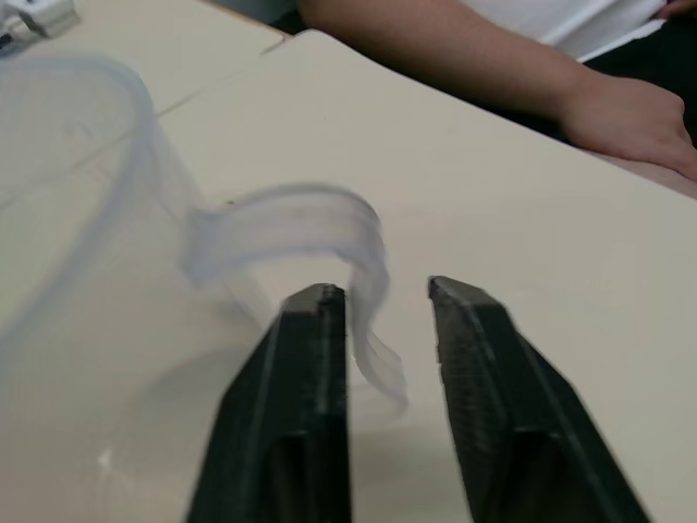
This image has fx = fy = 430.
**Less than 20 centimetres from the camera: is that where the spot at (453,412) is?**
Yep

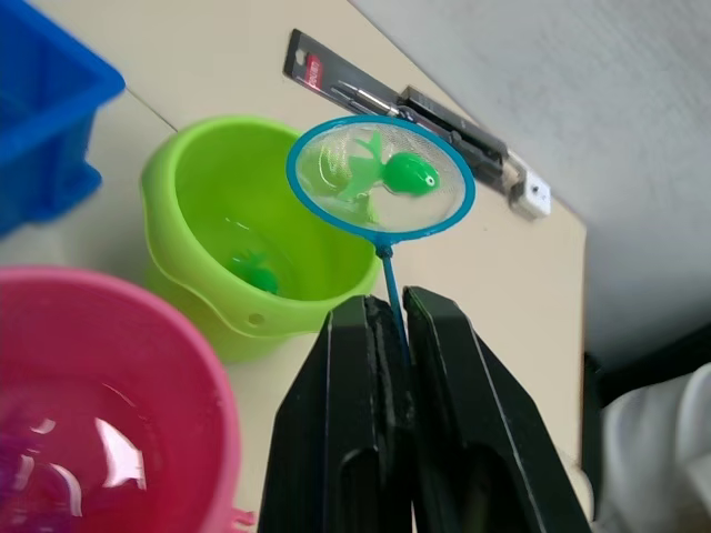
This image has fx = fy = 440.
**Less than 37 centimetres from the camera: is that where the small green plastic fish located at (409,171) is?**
Yep

